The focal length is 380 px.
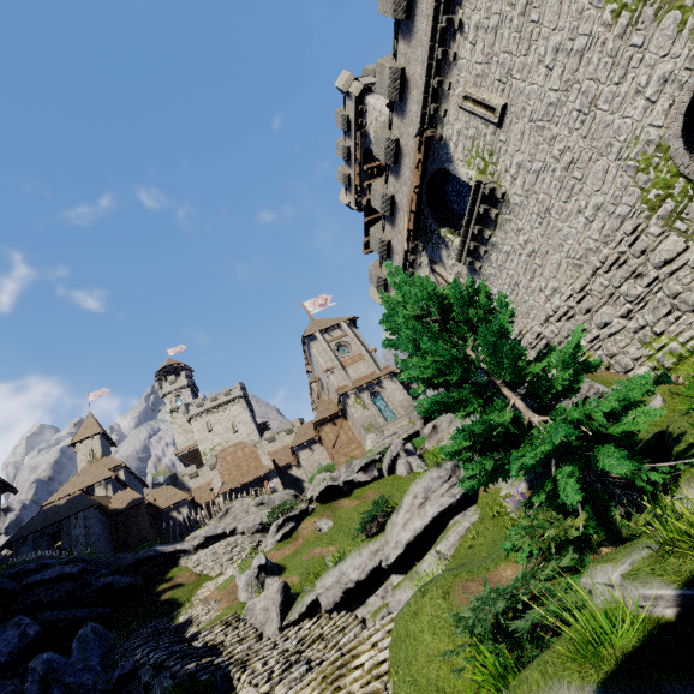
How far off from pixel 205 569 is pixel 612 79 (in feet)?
107

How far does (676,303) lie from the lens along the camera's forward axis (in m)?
11.3

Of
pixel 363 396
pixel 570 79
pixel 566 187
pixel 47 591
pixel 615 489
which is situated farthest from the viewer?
pixel 363 396

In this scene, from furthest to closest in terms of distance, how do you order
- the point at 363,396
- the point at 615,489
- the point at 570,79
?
the point at 363,396 > the point at 570,79 > the point at 615,489

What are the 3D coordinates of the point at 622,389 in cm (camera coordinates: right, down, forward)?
(435, 69, 618)

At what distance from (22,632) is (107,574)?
570 centimetres

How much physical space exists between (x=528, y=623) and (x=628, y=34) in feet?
46.3

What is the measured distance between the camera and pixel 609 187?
40.7 feet

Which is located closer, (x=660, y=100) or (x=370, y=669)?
(x=370, y=669)

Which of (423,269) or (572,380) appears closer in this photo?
(572,380)

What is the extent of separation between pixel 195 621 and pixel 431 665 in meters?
15.5

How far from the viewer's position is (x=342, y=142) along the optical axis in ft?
119

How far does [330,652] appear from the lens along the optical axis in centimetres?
1156

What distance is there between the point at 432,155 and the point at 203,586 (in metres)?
28.7

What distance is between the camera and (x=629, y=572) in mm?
4364

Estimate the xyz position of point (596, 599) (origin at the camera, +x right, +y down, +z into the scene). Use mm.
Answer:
(3192, 3252, 4925)

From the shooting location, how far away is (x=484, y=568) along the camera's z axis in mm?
8038

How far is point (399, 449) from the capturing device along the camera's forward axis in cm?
2631

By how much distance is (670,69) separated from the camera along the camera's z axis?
399 inches

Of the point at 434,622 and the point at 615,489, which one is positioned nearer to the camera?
the point at 615,489

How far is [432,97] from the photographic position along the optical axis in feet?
57.0

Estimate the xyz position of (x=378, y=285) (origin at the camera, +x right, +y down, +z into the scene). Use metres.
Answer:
(2.24, -4.38, 27.71)

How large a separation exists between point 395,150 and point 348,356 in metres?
24.7
